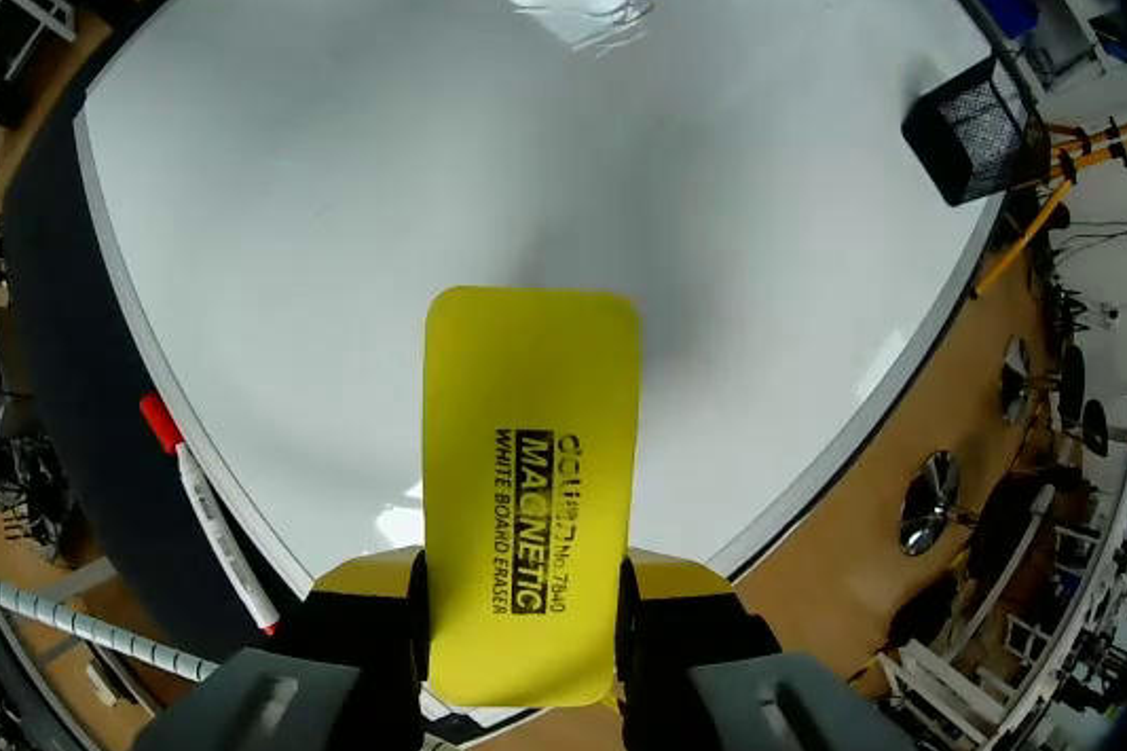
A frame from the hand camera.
the yellow eraser span across - 2 in
foreground pick, the red-capped marker pen vs the yellow eraser - the yellow eraser
